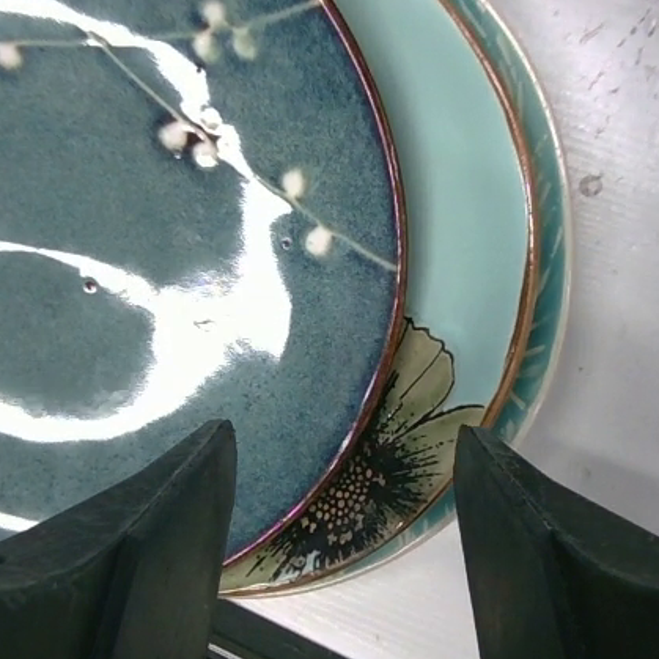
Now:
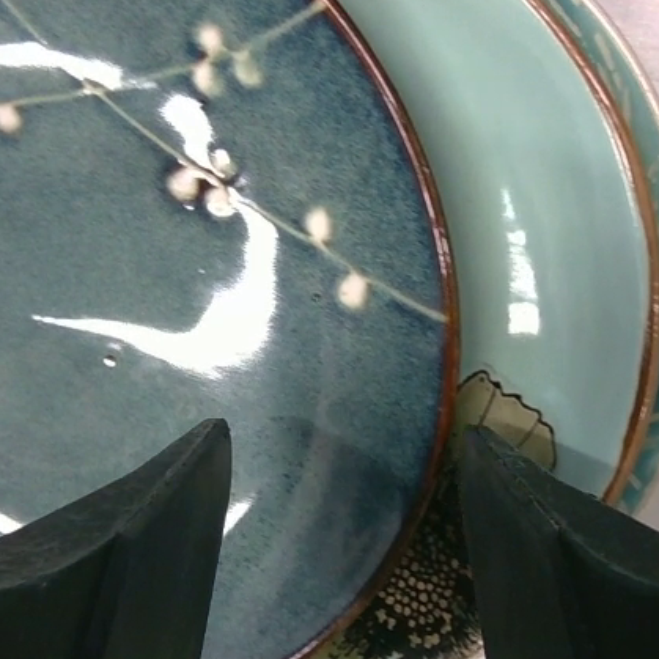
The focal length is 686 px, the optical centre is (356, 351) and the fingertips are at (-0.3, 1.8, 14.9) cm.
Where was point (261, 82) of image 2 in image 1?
[256, 56]
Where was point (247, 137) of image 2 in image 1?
[237, 101]
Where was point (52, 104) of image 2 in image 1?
[55, 49]
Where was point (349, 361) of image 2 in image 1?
[309, 300]
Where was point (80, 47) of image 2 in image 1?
[89, 2]
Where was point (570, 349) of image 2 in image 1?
[465, 290]
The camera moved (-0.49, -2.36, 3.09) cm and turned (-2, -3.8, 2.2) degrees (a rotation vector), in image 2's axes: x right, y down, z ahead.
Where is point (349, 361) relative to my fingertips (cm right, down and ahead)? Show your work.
Same point in image 1: (309, 300)
Lens distortion: small
Without the rotation = (309, 300) rotated by (2, 3.8, -2.2) degrees = (352, 277)
Shift in y = 277 - 361 = -84 px
Pixels from centre = 277 - 351 = -74 px
Depth = (focal length · move down - pixels from centre · move ahead) / shift = (686 · (-2.36) - (-74) · 3.09) / (-84) = (-1618.96 - (-228.66)) / (-84) = -1390.3 / (-84) = 16.6 cm
Right of the camera = (x - centre x) · depth / focal length = (349 - 356) · 16.6 / 686 = -0.2 cm
Down from the camera = (y - centre y) · depth / focal length = (361 - 351) · 16.6 / 686 = 0.2 cm
Offset = (right, down, depth) - fingertips = (-0.2, 0.2, 16.6) - (-0.3, 1.8, 14.9) = (0.1, -1.6, 1.7) cm
If I closed now, would that point be between the fingertips? no
